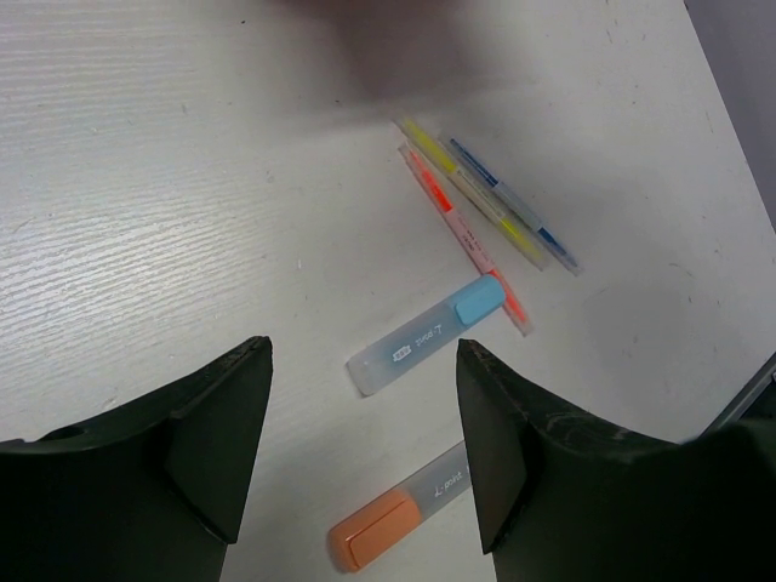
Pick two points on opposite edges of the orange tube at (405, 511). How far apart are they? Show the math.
Actual size ≈ 2.3 cm
Edges: (389, 488), (416, 527)
Size in pixels = √((416 − 389)² + (527 − 488)²) = 47 px
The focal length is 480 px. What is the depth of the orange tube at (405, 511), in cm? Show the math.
Depth = focal length × actual size ÷ size in pixels = 480 × 2.3 ÷ 47 = 23.5 cm
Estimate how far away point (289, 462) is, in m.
0.236
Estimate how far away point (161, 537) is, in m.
0.077
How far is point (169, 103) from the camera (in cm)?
23.9
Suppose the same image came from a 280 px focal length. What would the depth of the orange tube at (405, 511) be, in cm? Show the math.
Depth = focal length × actual size ÷ size in pixels = 280 × 2.3 ÷ 47 = 13.7 cm
